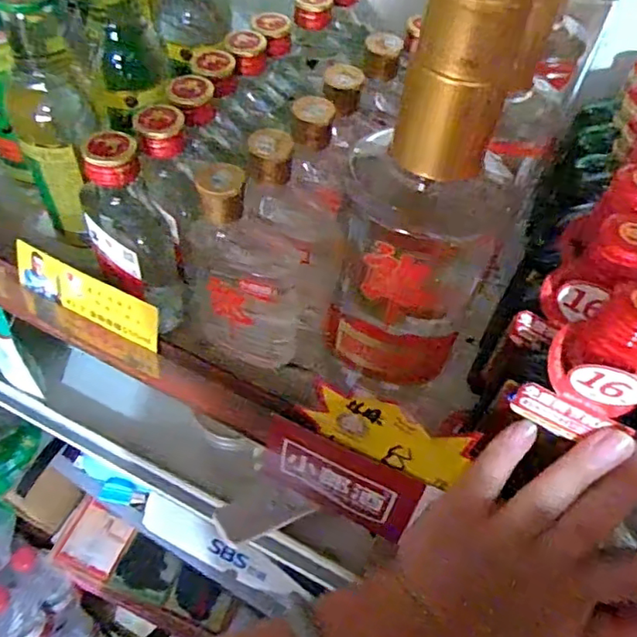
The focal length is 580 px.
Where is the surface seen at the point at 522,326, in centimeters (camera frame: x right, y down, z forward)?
(10.1, 0.4, 28.9)

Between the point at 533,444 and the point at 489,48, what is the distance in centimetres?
18.0

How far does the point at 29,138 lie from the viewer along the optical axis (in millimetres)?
342

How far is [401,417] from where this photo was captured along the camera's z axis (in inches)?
11.89

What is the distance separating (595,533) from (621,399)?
75mm

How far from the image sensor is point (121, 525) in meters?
0.888

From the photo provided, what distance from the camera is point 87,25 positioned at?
33.5 centimetres

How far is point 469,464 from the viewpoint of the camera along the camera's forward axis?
0.971ft

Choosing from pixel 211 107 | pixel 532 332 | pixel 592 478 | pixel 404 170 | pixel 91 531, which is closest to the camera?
pixel 404 170

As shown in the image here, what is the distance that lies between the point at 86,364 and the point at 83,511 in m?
0.349

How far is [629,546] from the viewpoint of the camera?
0.885 feet

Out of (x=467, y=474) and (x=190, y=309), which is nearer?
(x=467, y=474)

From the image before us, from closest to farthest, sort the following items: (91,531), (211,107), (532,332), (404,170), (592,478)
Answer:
(404,170) → (592,478) → (532,332) → (211,107) → (91,531)

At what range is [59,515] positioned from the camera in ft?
2.875

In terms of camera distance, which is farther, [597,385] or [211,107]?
[211,107]

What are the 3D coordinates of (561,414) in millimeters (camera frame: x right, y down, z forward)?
(107, 42, 255)

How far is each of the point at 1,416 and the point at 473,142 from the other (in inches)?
32.47

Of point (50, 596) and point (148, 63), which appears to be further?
point (50, 596)

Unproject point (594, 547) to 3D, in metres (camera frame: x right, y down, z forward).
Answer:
(0.130, 0.108, 0.274)

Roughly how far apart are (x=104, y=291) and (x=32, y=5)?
0.157 m

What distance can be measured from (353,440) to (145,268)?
158 millimetres

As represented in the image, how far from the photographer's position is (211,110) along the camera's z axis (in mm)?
352

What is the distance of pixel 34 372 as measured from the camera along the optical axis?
24.26 inches
